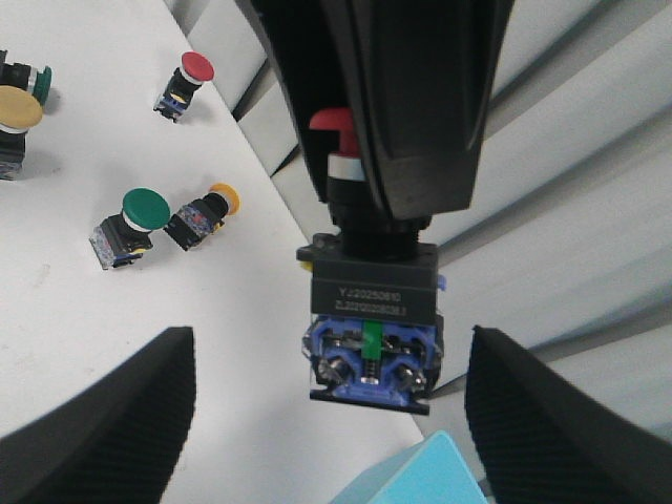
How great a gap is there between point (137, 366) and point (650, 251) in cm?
42.7

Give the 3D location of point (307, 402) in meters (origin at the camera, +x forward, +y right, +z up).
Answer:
(0.528, -0.026, -0.166)

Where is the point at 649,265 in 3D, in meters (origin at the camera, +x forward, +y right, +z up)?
(0.420, 0.255, -0.020)

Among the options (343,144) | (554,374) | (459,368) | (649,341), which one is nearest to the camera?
(554,374)

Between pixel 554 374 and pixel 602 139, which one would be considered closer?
pixel 554 374

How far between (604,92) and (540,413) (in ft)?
1.295

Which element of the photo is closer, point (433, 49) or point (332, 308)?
point (433, 49)

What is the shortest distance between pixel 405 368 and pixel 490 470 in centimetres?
3.9

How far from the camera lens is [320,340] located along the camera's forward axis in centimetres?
14.3

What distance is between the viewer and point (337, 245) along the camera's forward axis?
0.145 m

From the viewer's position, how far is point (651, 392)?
44.3 cm

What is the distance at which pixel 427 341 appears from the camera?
136 mm

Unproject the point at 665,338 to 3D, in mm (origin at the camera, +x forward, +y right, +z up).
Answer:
(425, 271, -80)

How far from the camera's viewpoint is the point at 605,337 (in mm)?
473

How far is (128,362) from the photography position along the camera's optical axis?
0.094m

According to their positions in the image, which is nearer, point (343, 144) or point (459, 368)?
point (343, 144)

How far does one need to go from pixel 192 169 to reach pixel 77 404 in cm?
53.1

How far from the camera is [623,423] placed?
78mm

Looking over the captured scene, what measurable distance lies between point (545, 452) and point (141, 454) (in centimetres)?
6.5

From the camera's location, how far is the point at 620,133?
0.436 m

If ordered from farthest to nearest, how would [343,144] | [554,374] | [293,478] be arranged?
[293,478], [343,144], [554,374]

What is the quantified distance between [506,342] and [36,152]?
1.575 feet

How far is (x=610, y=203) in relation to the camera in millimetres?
427
